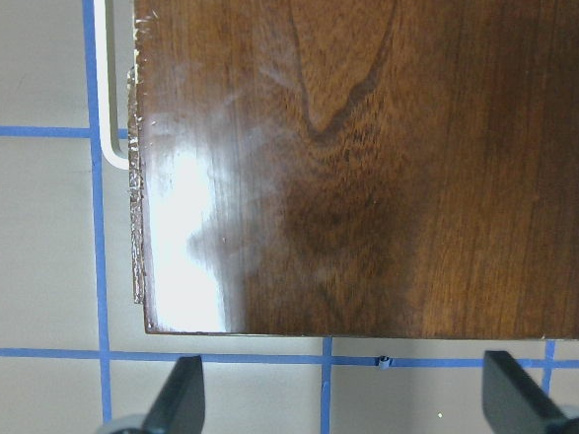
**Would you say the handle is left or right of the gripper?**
Left

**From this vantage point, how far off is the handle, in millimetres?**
~302mm

